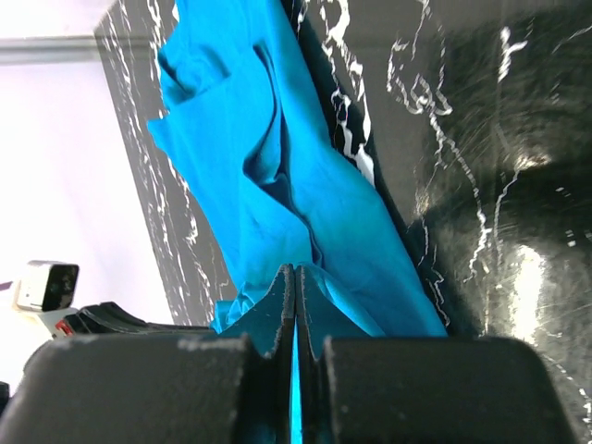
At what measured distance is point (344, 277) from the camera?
7.99 inches

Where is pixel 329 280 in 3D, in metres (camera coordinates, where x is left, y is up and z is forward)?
(-0.016, -0.030, 0.197)

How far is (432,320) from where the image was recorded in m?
0.173

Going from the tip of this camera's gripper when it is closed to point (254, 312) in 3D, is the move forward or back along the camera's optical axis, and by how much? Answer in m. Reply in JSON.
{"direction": "back", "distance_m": 0.054}

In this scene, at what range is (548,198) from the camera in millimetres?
124

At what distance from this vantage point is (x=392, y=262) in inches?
7.06

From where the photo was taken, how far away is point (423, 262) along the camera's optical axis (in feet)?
0.579

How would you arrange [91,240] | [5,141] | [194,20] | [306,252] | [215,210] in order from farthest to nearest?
[91,240], [5,141], [215,210], [194,20], [306,252]

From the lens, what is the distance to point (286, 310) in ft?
0.316

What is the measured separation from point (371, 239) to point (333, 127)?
65 millimetres

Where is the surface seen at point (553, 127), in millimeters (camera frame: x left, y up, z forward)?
(-83, 32, 117)

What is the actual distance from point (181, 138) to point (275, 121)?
0.121 meters

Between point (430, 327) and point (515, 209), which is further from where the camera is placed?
point (430, 327)

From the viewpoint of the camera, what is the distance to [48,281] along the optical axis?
0.311 m

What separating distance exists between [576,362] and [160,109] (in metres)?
0.418

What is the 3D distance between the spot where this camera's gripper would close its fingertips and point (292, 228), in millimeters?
75

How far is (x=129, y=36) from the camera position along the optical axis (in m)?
0.415

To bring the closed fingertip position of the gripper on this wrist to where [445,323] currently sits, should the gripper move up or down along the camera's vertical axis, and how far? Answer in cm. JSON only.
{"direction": "down", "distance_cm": 2.8}

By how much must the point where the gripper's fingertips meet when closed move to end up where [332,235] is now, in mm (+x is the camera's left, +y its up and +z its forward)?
(-20, 14, 53)

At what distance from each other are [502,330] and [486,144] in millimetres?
79

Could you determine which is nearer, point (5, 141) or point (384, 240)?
point (384, 240)

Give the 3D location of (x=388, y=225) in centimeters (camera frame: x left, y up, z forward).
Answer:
(-4.4, 0.0, 17.9)

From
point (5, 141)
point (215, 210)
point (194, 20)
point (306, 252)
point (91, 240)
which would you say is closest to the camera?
point (306, 252)

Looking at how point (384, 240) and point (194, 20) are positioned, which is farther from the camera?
point (194, 20)

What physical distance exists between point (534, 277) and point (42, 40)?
66.7 cm

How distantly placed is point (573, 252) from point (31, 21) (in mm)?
613

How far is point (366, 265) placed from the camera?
0.192m
